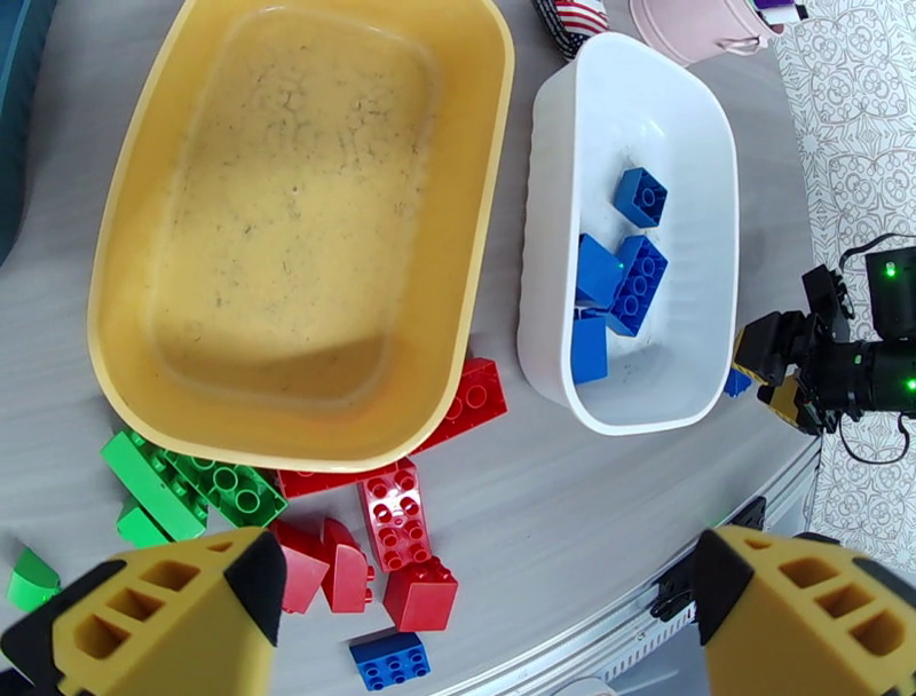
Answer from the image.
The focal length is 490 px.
If a robot mixed up left and right and fetched what it thought was the left one of the green brick at <160, 489> and the blue brick at <389, 661> in this image, which would it bring, the green brick at <160, 489> or the blue brick at <389, 661>?
Answer:
the blue brick
Does the green brick at <160, 489> appear somewhere other than left of the photo's centre?
Answer:
no
From which side should air be blown at the yellow tray at <287, 269> to move it toward the photo's middle, right or left?
Answer:
left
